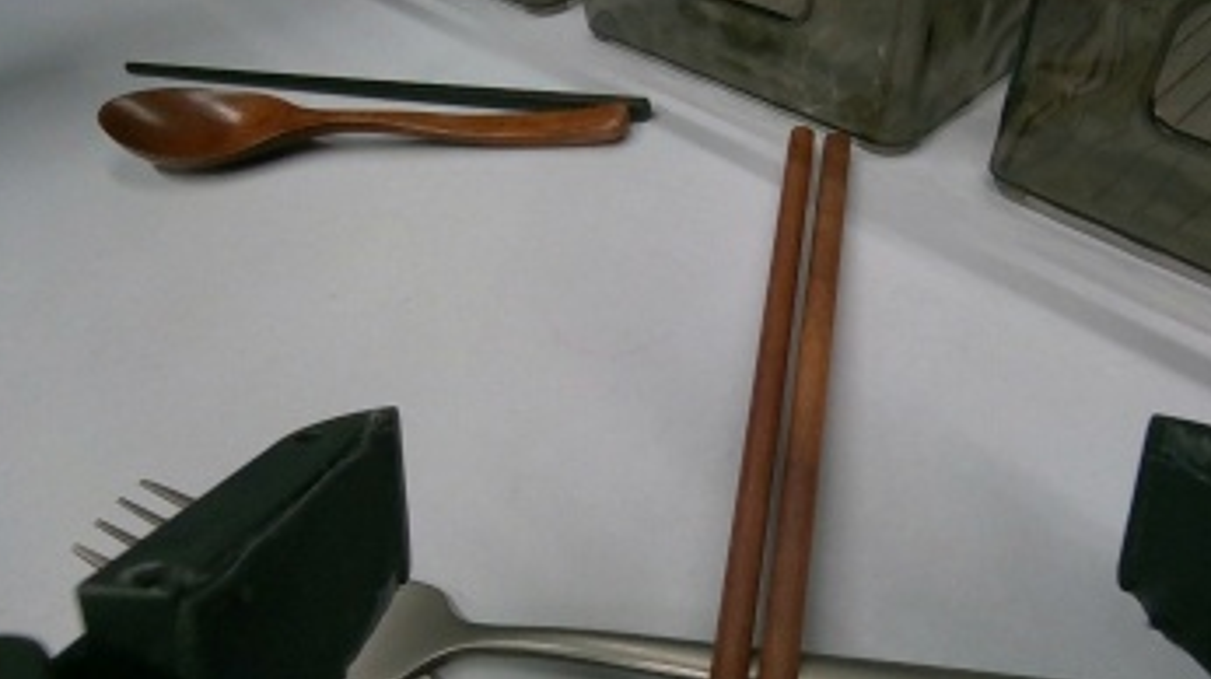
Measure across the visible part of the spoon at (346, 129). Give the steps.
True size ≈ 17.9 cm
Edges: (103, 129), (628, 129)
Size in the image = 628 − 103 = 525 px
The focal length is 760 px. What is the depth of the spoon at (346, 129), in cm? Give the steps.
Distance from the camera = focal length × true size / size in the image = 760 × 17.9 / 525 = 25.9 cm
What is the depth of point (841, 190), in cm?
20.7
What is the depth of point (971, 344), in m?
0.175
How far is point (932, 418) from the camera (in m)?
0.163
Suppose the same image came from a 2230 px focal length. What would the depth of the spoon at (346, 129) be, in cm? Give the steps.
Distance from the camera = focal length × true size / size in the image = 2230 × 17.9 / 525 = 76.0 cm
